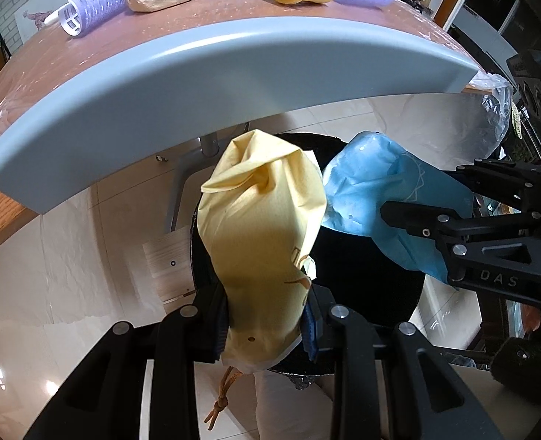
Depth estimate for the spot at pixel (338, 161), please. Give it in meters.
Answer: 0.156 m.
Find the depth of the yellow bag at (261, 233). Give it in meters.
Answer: 0.076 m.
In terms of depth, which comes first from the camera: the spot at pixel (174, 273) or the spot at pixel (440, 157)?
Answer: The spot at pixel (174, 273).
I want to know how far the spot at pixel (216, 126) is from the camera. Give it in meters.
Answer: 0.072 m.
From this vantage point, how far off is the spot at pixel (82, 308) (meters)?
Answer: 0.672 m.
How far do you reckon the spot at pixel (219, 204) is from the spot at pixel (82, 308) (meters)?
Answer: 1.066 m.
